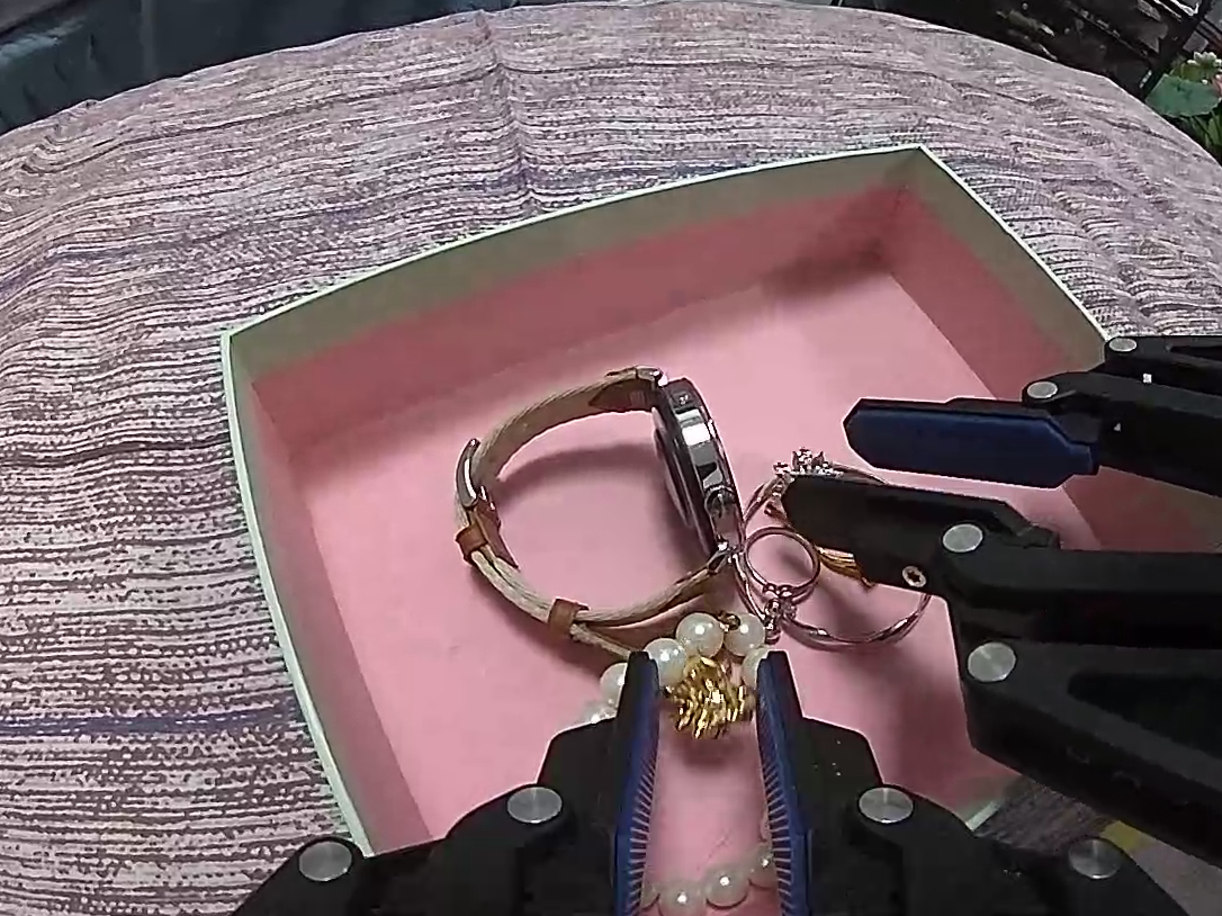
Input: If a printer prints this photo starting from its bottom edge, which of the gold flower charm or the watch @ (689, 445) gets printed first?
Output: The gold flower charm
Input: If y increases upward from the bottom of the image, is the y of the watch minus the y of the gold flower charm negative or positive?
Output: Positive
